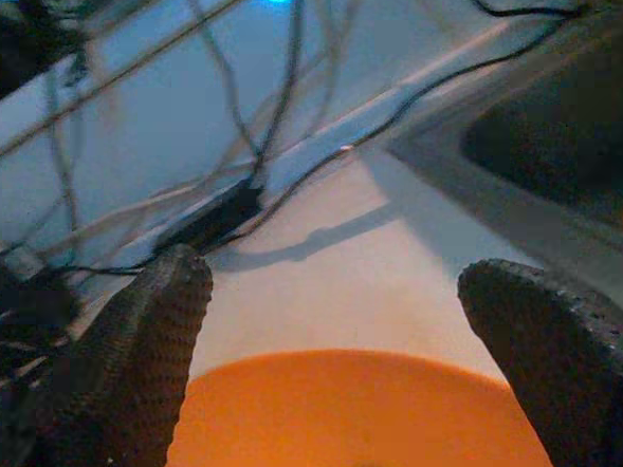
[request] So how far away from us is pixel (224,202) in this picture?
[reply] 47.8 cm.
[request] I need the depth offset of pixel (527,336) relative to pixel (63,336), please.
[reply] -39.1 cm.
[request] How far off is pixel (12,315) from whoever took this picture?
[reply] 44.9 cm.
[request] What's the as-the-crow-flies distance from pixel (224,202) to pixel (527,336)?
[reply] 42.6 cm.
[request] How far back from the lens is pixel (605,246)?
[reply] 18.5 cm.
